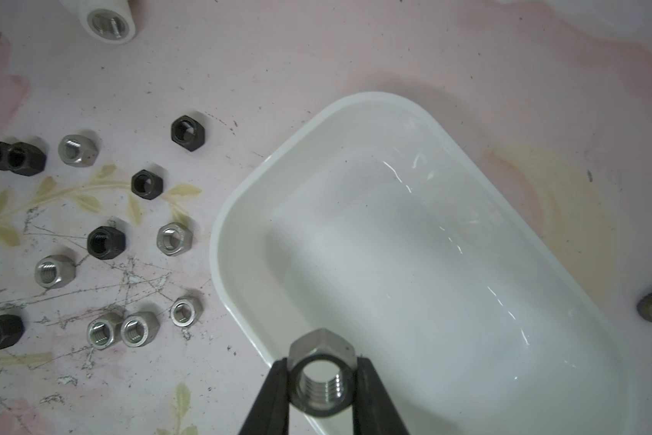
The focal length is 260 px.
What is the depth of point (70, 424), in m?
0.217
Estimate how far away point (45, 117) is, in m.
0.240
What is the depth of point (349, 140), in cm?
21.4
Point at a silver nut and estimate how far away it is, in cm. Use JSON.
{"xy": [54, 268], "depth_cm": 22.1}
